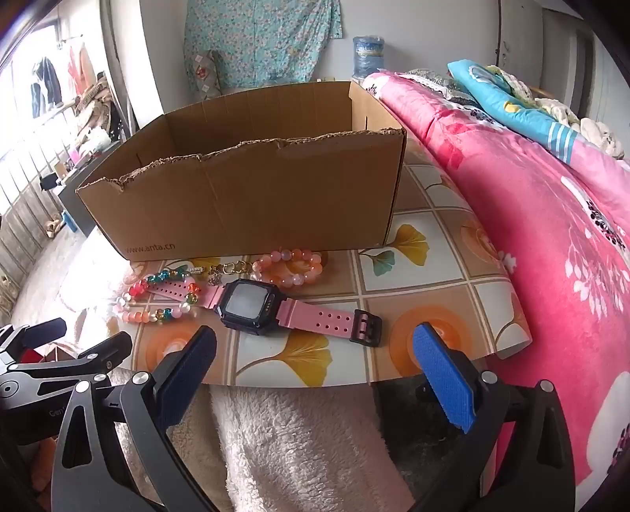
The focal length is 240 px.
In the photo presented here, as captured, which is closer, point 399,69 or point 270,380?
point 270,380

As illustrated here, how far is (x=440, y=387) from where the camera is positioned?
7.3cm

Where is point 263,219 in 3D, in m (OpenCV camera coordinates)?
(-0.039, -0.033, 0.187)

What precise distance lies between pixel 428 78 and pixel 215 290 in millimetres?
819

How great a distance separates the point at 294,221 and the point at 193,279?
10.8 cm

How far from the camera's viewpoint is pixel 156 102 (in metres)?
1.201

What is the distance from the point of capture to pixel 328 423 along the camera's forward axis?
15.7 cm

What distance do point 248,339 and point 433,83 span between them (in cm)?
80.4

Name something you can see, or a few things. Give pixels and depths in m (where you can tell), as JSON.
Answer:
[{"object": "pink watch", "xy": [251, 304], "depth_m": 0.174}, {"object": "pink bead bracelet", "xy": [292, 268]}]

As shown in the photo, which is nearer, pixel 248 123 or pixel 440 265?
pixel 440 265

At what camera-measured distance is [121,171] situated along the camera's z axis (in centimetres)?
21.6

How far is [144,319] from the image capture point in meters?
0.179

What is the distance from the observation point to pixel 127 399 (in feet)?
0.164

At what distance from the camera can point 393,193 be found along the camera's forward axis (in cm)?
16.8

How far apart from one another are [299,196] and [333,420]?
17.3 centimetres

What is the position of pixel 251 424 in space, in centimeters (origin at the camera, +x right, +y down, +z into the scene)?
(-4.6, 12.5, 15.0)

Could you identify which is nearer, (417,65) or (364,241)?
(364,241)

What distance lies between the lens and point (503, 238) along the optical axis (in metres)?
0.223
